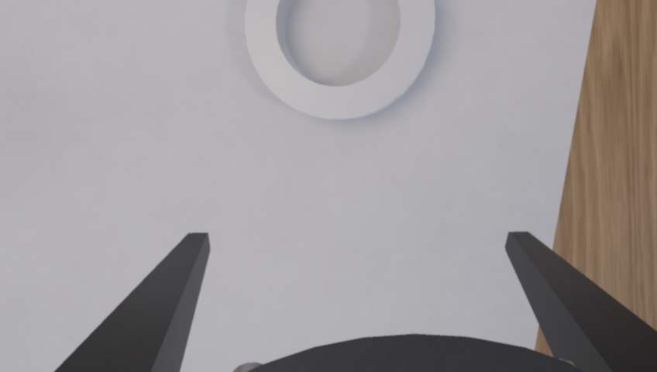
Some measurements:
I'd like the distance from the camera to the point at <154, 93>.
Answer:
~34.0 cm
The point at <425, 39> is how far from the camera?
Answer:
~28.3 cm
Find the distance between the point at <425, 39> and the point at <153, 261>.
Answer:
~24.6 cm
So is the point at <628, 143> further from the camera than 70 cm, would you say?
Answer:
nope
